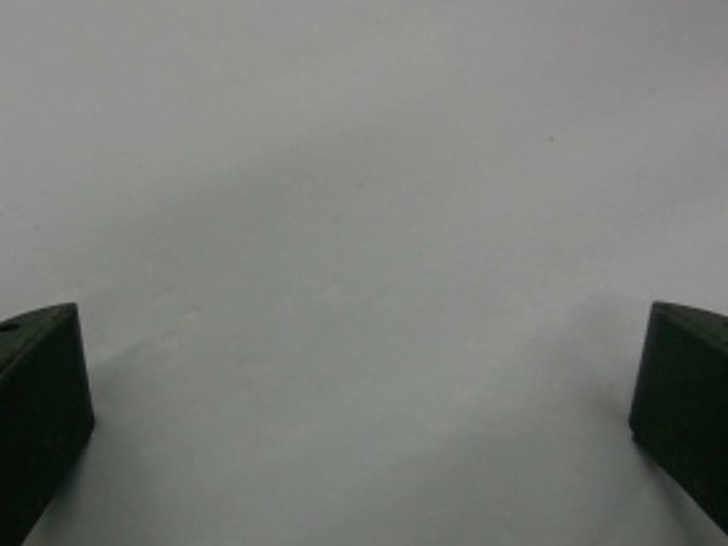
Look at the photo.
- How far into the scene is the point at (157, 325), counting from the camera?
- 11.8 centimetres
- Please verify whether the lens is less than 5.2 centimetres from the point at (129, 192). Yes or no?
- No
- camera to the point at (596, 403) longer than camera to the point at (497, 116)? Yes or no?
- No
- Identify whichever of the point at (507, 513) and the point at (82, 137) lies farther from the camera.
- The point at (82, 137)
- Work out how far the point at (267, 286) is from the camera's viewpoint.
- 12.4 centimetres
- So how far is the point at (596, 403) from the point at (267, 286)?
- 7.3 centimetres
